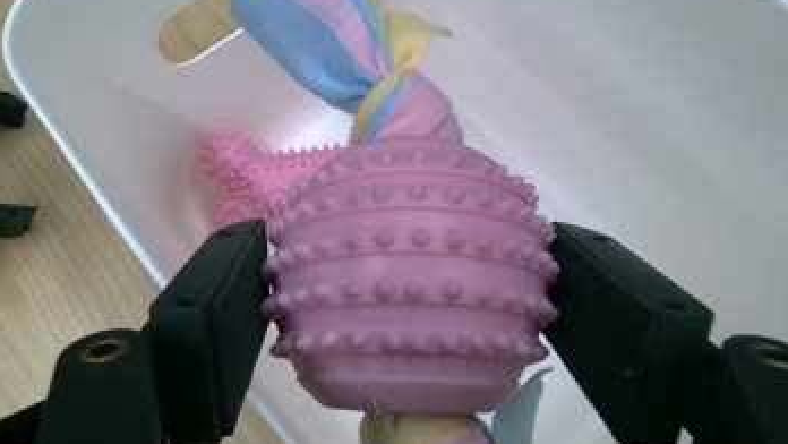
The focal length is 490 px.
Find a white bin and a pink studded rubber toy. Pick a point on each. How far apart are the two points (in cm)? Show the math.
White bin: pixel (644, 82), depth ≈ 19.3 cm
Pink studded rubber toy: pixel (410, 268), depth ≈ 7.4 cm
Offset across the image ≈ 12.2 cm
Depth offset = 19.3 - 7.4 = 11.9 cm
Total distance = √(offset across the image² + depth offset²) = √(12.2² + 11.9²) = 17.0 cm
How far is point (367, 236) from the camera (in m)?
0.08
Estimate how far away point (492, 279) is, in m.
0.08
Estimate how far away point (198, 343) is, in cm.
6.9
